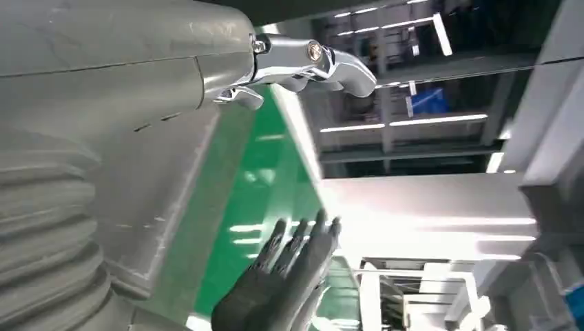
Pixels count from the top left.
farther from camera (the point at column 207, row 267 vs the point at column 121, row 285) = the point at column 207, row 267
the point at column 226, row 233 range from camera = 22.5 in
